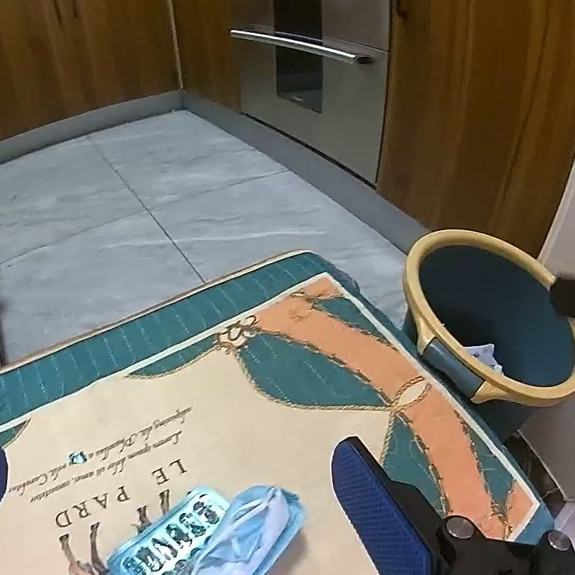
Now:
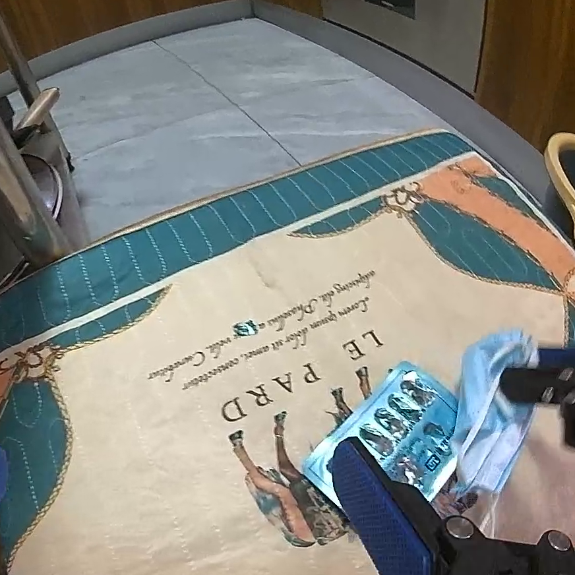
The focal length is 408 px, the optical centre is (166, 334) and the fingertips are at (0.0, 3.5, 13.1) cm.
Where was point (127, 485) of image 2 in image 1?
out of view
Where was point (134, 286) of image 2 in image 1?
[4, 418]
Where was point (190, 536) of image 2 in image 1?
out of view
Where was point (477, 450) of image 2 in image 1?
[213, 574]
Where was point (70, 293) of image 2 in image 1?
out of view
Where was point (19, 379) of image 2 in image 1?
out of view
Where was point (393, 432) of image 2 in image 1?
[179, 543]
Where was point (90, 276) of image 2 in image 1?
out of view
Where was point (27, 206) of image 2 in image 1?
out of view
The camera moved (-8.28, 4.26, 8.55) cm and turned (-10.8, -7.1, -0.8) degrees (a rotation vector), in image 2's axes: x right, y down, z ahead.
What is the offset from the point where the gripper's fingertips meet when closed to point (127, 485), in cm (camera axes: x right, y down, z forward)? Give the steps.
Same point in image 1: out of view, so can't triangulate
Estimated depth: about 21.7 cm
Right of the camera: about -2.2 cm
Down from the camera: about 8.5 cm
Offset = (right, down, depth) - fingertips = (-2.2, 8.5, 21.7) - (0.0, 3.5, 13.1) = (-2.2, 5.0, 8.6) cm
Would closing now pinch that exact spot? no
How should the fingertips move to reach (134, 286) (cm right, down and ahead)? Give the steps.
Same point in image 1: (4, 418)
Lens distortion: too large to triangulate
Estimated depth: about 29.1 cm
Right of the camera = (x - centre x) * depth / focal length = (134 - 166) * 29.1 / 408 = -2.3 cm
Down from the camera = (y - centre y) * depth / focal length = (286 - 334) * 29.1 / 408 = -3.4 cm
Offset = (right, down, depth) - fingertips = (-2.3, -3.4, 29.1) - (0.0, 3.5, 13.1) = (-2.3, -6.9, 16.0) cm
Would closing now pinch that exact spot? no
